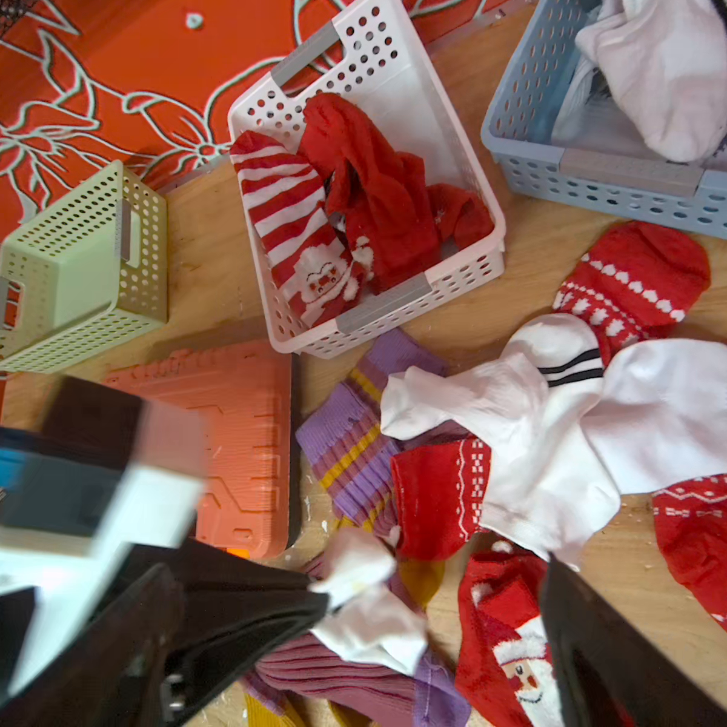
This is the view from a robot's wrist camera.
Prompt: Relative to the gripper, how far over to the left or right is the white sock at (701, 410)?
[A] 8.6 in right [B] 8.6 in left
Response: A

Prompt: How far to go forward till I'm level with the white sock at (701, 410)?
[A] 13.1 in [B] 6.3 in [C] 9.1 in
Response: B

